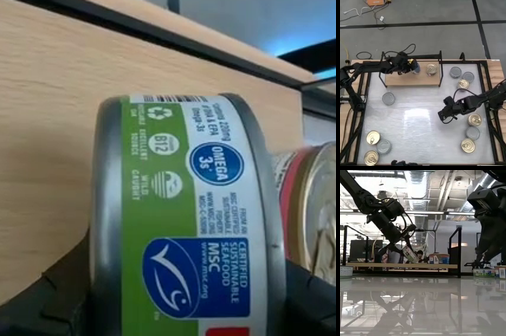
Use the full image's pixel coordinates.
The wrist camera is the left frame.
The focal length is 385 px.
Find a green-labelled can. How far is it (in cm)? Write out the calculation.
Position in the image: (188, 236)
Opposite edges: (89, 241), (282, 241)
Span in the image = 282 − 89 = 193 px
Real span ≈ 3.4 cm
Depth = focal length × real span / span in the image = 385 × 3.4 / 193 = 6.8 cm
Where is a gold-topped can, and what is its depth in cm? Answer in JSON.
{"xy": [330, 230], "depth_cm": 18.1}
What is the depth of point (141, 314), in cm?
6.3
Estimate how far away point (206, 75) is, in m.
0.19
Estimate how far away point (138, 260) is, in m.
0.06
